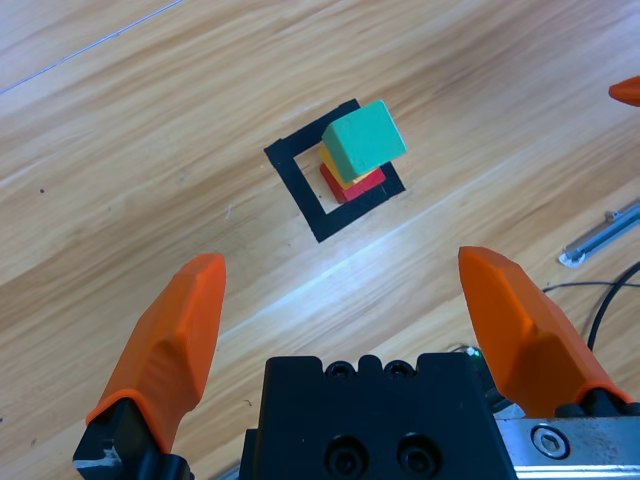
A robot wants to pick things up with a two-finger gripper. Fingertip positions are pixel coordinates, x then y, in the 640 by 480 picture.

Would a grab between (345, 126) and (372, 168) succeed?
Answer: No

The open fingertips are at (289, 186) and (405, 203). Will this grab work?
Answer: No

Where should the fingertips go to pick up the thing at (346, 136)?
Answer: [[327, 97], [389, 195]]

